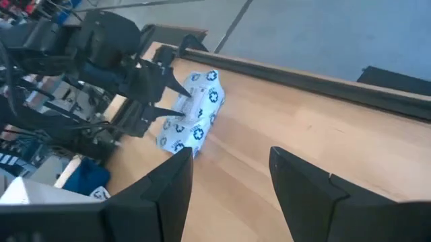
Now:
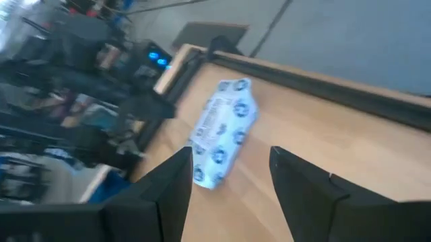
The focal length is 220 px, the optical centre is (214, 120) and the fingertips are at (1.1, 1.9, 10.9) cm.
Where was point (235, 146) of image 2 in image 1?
[208, 123]
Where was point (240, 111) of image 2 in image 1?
[214, 98]
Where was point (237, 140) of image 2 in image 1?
[210, 118]
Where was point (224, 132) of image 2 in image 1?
[202, 115]
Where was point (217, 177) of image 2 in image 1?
[196, 150]
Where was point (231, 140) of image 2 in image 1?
[209, 121]
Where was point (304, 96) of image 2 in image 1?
[265, 82]
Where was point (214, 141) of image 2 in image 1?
[194, 122]
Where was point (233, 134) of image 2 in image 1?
[210, 116]
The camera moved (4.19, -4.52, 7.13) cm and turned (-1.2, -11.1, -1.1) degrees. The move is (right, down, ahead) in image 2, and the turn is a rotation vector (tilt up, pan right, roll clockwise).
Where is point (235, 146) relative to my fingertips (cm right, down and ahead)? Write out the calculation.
Match in image 1: (208, 123)
Lens distortion: small
Corrected for the turn = (208, 123) rotated by (1.2, 11.1, 1.1) degrees = (251, 119)
Shift in y = 119 - 146 = -27 px
Pixels from centre = 119 - 120 = -1 px
Depth = (focal length * move down - pixels from centre * move ahead) / shift = (220 * (-4.52) - (-1) * 7.13) / (-27) = (-994.4 - (-7.13)) / (-27) = -987.27 / (-27) = 36.6 cm
Right of the camera = (x - centre x) * depth / focal length = (235 - 214) * 36.6 / 220 = 3.5 cm
Down from the camera = (y - centre y) * depth / focal length = (146 - 120) * 36.6 / 220 = 4.3 cm
Offset = (right, down, depth) - fingertips = (3.5, 4.3, 36.6) - (1.1, 1.9, 10.9) = (2.4, 2.4, 25.7) cm
If I closed now, would that point be between the fingertips? no
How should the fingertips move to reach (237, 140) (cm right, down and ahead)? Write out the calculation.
Match in image 1: (210, 118)
Lens distortion: small
Corrected for the turn = (210, 118) rotated by (1.2, 11.1, 1.1) degrees = (253, 114)
Shift in y = 114 - 140 = -26 px
Pixels from centre = 114 - 120 = -6 px
Depth = (focal length * move down - pixels from centre * move ahead) / shift = (220 * (-4.52) - (-6) * 7.13) / (-26) = (-994.4 - (-42.78)) / (-26) = -951.62 / (-26) = 36.6 cm
Right of the camera = (x - centre x) * depth / focal length = (237 - 214) * 36.6 / 220 = 3.8 cm
Down from the camera = (y - centre y) * depth / focal length = (140 - 120) * 36.6 / 220 = 3.3 cm
Offset = (right, down, depth) - fingertips = (3.8, 3.3, 36.6) - (1.1, 1.9, 10.9) = (2.7, 1.4, 25.7) cm
If I closed now, would that point be between the fingertips? no
